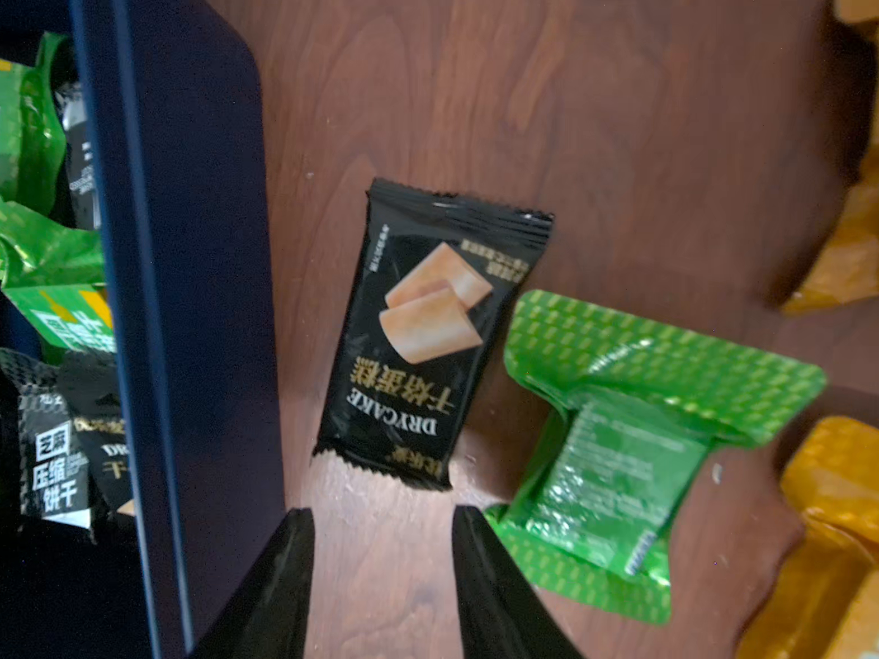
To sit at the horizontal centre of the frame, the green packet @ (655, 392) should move left.
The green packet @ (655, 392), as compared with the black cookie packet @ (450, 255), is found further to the right in the image.
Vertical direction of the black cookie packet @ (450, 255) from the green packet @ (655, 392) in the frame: up
